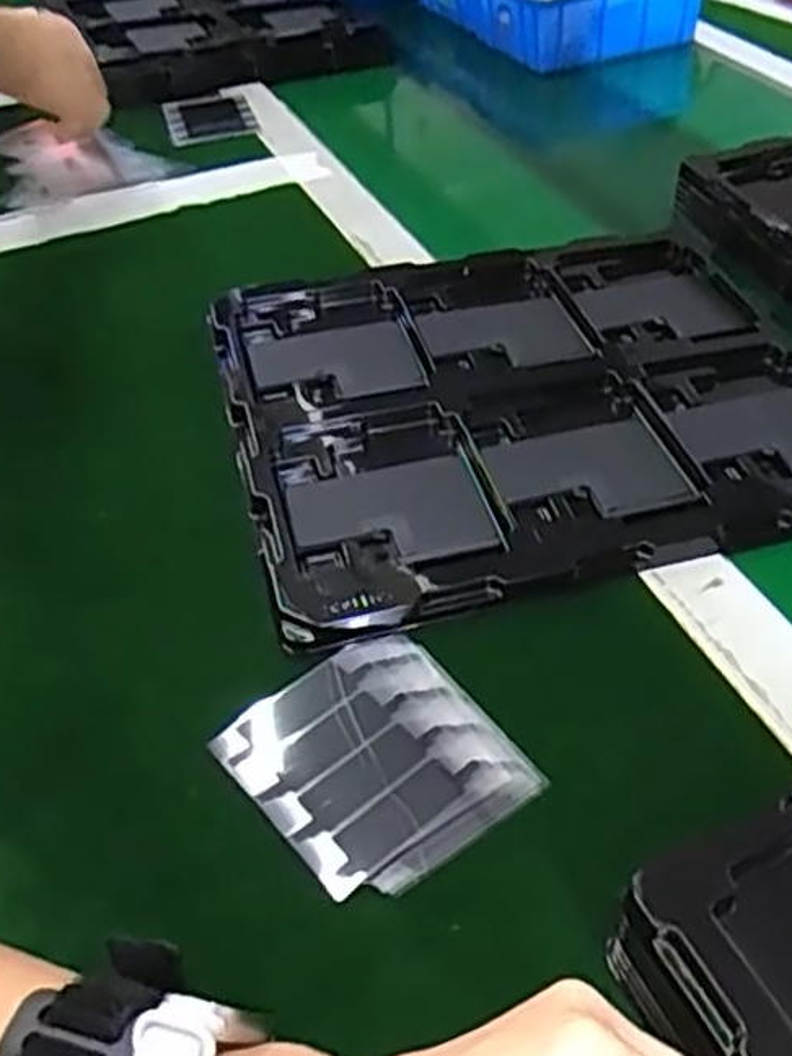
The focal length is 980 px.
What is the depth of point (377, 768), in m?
0.369
